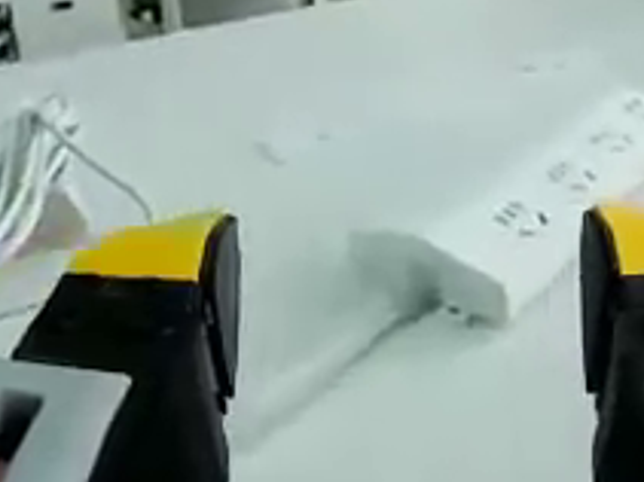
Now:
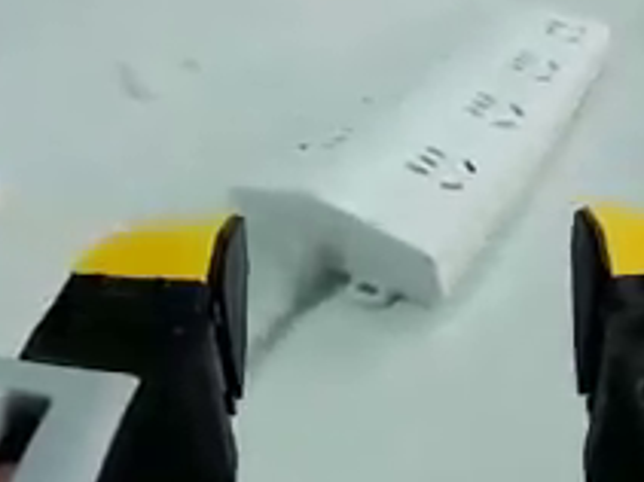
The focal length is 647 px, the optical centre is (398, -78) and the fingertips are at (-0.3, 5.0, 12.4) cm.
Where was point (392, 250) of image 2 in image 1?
[473, 279]
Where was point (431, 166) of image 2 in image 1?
[512, 217]
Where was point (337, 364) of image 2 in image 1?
[415, 378]
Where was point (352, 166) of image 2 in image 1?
[448, 215]
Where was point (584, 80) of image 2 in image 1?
out of view
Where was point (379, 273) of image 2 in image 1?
[463, 298]
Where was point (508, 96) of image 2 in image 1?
[583, 164]
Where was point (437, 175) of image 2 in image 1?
[516, 224]
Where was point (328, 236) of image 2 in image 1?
[425, 269]
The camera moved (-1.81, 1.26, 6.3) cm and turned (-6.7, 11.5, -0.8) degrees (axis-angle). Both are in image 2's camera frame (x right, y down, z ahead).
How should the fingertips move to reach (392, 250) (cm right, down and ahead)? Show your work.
Match in image 1: (473, 279)
Lens distortion: too large to triangulate
Depth by eye ~ 18.3 cm
Right of the camera ~ -0.2 cm
Down from the camera ~ 10.2 cm
From the fingertips = (right, down, depth) - fingertips = (-0.2, 10.2, 18.3) - (-0.3, 5.0, 12.4) = (0.1, 5.2, 5.9) cm
Between the fingers? no
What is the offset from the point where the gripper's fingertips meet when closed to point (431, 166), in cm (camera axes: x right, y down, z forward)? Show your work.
Match in image 1: (512, 217)
Lens distortion: too large to triangulate
Depth by eye ~ 21.6 cm
Right of the camera ~ 1.2 cm
Down from the camera ~ 8.6 cm
From the fingertips = (right, down, depth) - fingertips = (1.2, 8.6, 21.6) - (-0.3, 5.0, 12.4) = (1.5, 3.6, 9.2) cm
Between the fingers? no
